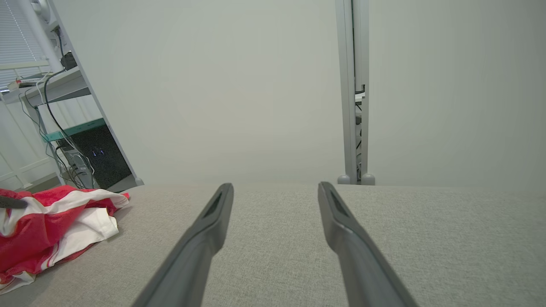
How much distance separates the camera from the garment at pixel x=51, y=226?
31 cm
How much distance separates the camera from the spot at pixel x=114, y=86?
83 cm
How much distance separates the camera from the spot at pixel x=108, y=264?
29 cm
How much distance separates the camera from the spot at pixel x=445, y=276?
19 cm
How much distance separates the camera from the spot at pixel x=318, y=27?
52 cm
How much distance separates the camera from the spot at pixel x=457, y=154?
53 cm
